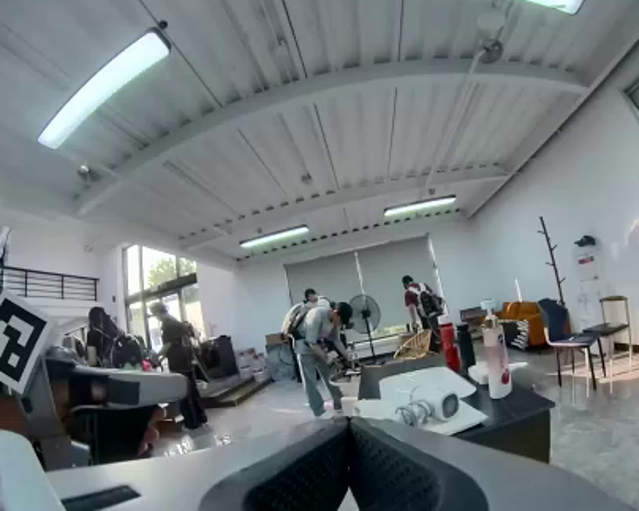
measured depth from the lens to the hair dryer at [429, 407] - 44.4 centimetres
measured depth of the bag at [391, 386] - 81.2 centimetres
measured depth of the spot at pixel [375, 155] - 301.1 centimetres
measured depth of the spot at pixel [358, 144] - 276.7 centimetres
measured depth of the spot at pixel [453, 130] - 253.7 centimetres
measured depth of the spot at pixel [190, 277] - 517.1 centimetres
